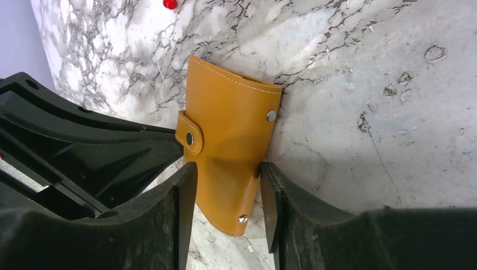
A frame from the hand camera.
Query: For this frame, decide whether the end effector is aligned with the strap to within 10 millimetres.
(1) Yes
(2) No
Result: 2
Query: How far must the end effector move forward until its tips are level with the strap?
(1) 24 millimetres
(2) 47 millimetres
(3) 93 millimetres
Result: 1
